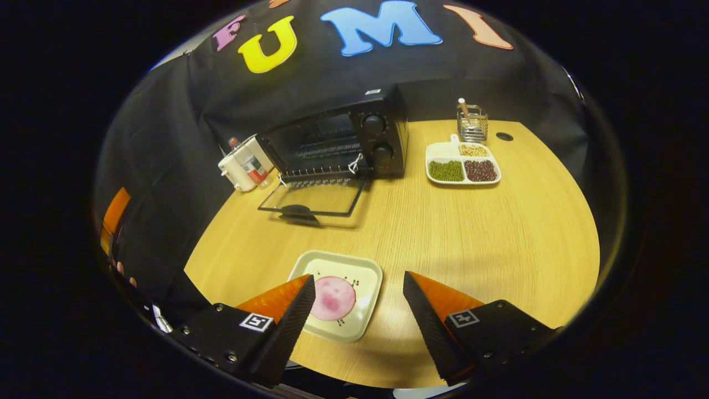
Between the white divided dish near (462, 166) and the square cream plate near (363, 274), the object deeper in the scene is the white divided dish.
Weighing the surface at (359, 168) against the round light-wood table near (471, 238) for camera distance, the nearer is the round light-wood table near (471, 238).
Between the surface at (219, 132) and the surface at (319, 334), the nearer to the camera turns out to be the surface at (319, 334).
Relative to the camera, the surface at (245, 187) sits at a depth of 22 inches.
